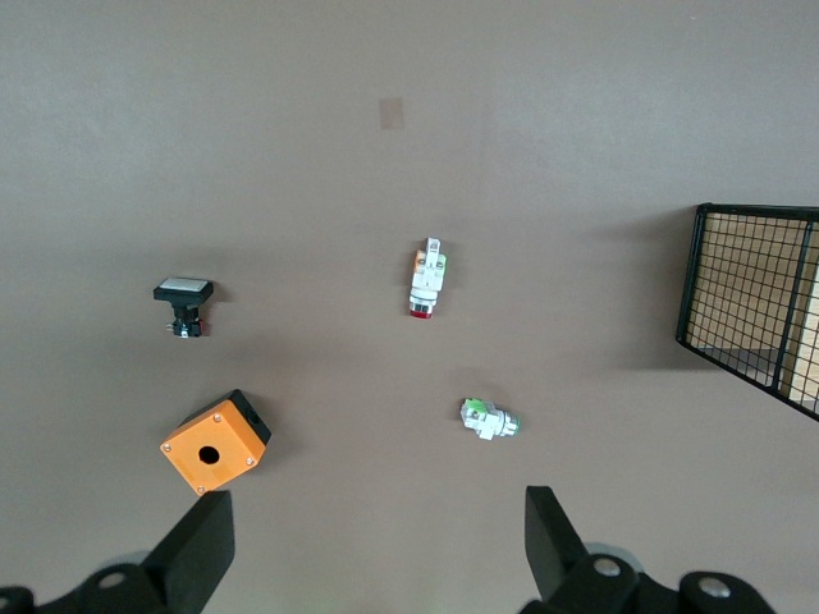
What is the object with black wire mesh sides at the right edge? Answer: It is a wire mesh basket or bin.
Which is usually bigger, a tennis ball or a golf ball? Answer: A tennis ball is bigger than a golf ball.
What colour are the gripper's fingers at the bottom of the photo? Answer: The gripper's fingers are black.
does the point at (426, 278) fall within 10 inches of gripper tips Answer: No
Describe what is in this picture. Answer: A black two-fingered gripper is above a plain grey-beige surface with a few small mechanical or electrical parts scattered on it and a black wire mesh basket at the right edge.
